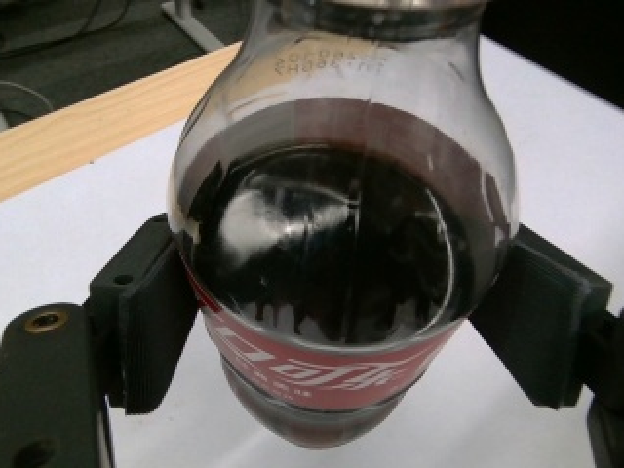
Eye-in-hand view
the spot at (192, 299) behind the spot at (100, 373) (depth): 3.4 centimetres
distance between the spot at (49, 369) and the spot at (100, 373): 0.7 centimetres
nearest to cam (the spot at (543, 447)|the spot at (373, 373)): the spot at (373, 373)
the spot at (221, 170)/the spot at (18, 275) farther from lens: the spot at (18, 275)
